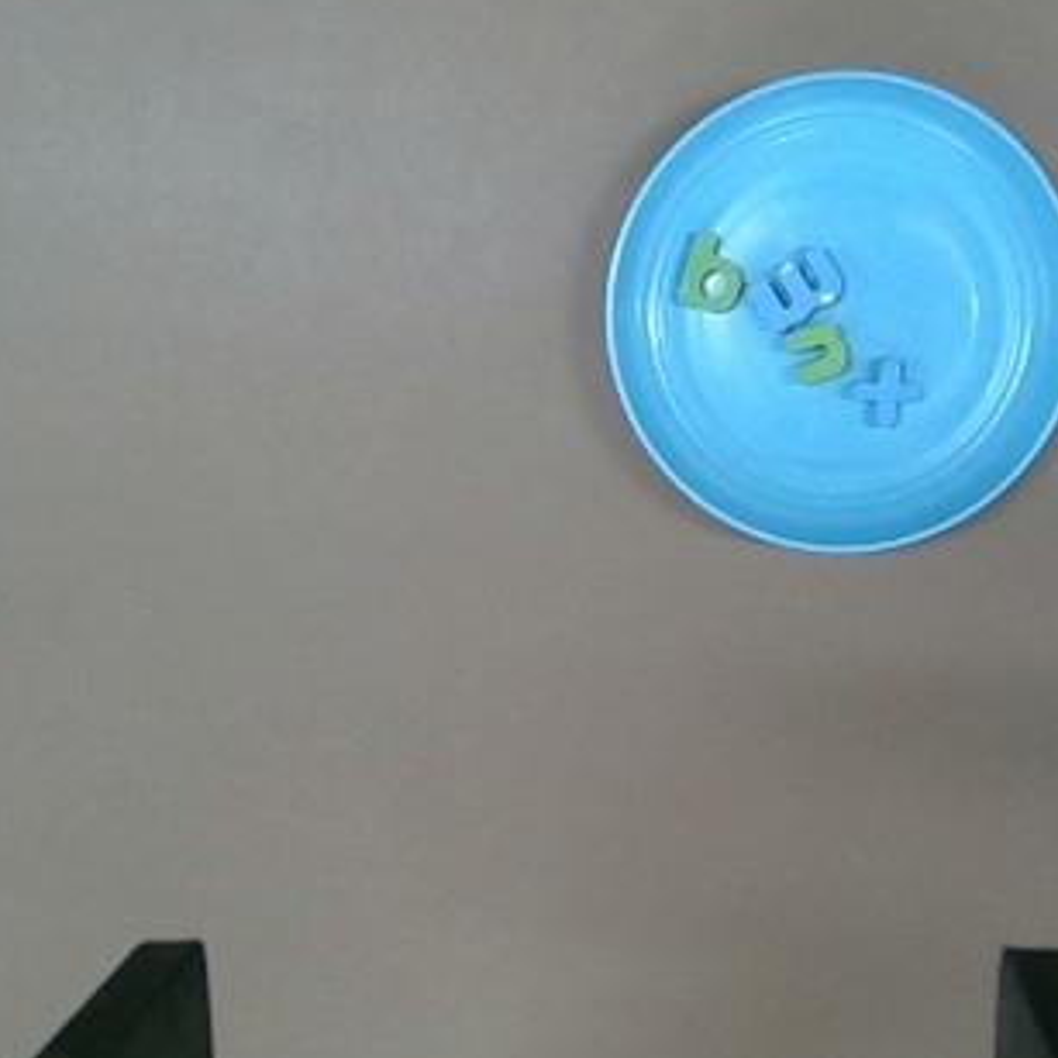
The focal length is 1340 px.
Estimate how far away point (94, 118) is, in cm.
57.7
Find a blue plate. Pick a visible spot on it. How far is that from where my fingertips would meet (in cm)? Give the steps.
Where the fingertips would meet: at (602, 1023), depth ~ 16.4 cm
Blue plate: at (849, 304), depth ~ 57.5 cm
Forward = object depth - fingertip depth = 57.5 - 16.4 = 41.1 cm
Right of the fingertips ~ 8.0 cm
Down from the fingertips ~ -15.4 cm
Total distance = sqrt(forward**2 + right**2 + down**2) = sqrt(41.1**2 + 8.0**2 + (-15.4)**2) = 44.6 cm
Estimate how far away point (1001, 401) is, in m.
0.57
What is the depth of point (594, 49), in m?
0.57
